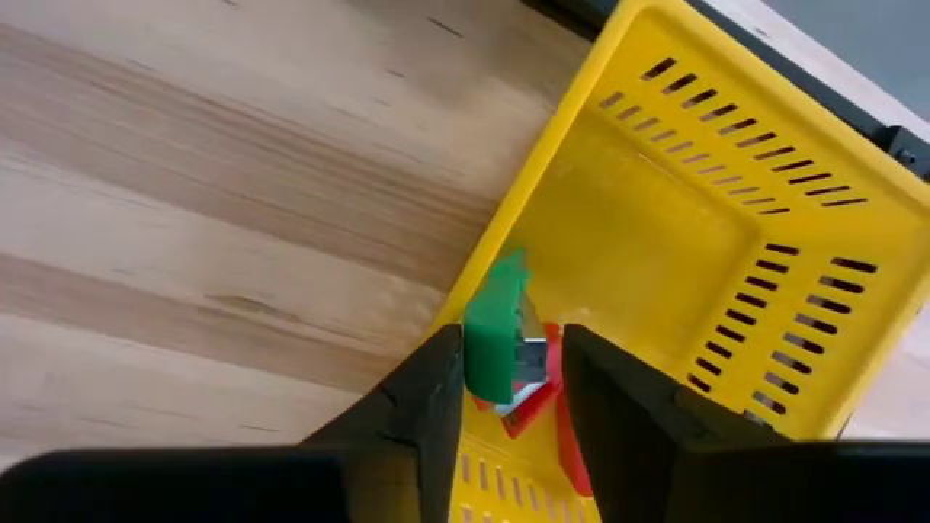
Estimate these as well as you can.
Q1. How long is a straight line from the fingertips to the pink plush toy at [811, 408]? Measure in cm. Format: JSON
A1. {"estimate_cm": null}

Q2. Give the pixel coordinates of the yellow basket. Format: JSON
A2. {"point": [698, 217]}

